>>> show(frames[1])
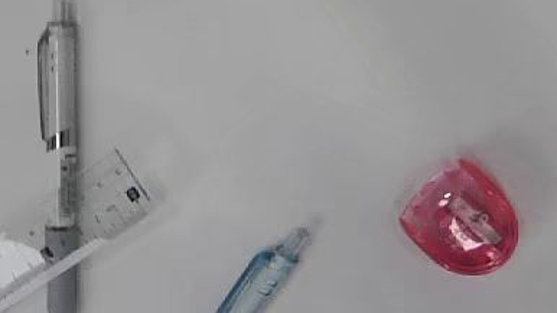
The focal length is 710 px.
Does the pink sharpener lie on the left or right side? right
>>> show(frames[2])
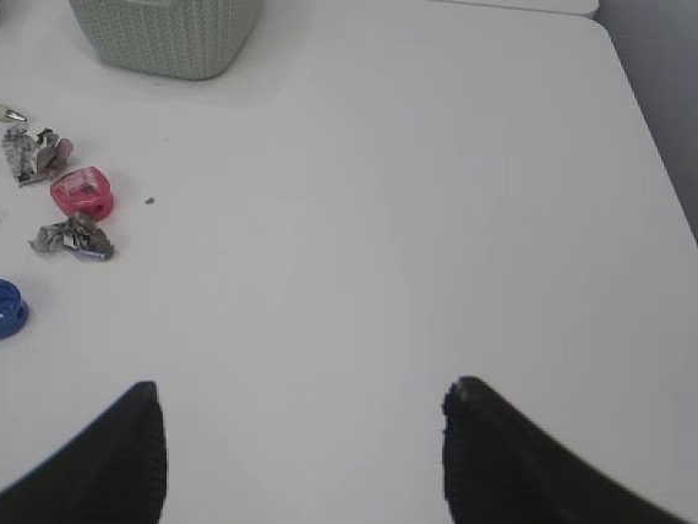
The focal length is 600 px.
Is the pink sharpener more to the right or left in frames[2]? left
